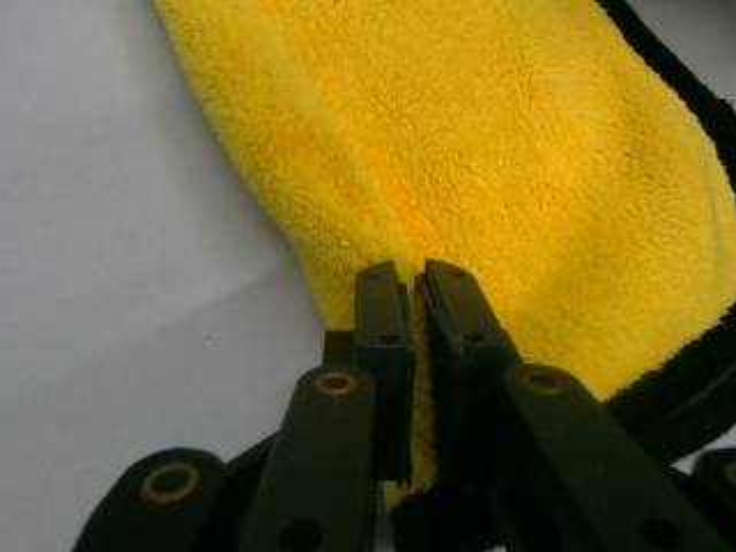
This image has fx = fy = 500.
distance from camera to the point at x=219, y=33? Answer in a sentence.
In camera coordinates, the point at x=219, y=33 has a depth of 0.125 m.
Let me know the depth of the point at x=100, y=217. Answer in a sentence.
The camera is separated from the point at x=100, y=217 by 0.121 m.
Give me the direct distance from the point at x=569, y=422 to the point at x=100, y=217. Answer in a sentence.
As the crow flies, the point at x=569, y=422 to the point at x=100, y=217 is 0.113 m.
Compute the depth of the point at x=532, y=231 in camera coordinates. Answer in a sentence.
The photo places the point at x=532, y=231 at a depth of 0.116 m.
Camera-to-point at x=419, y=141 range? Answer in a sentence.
Along the camera's viewing axis, the point at x=419, y=141 is 0.122 m out.
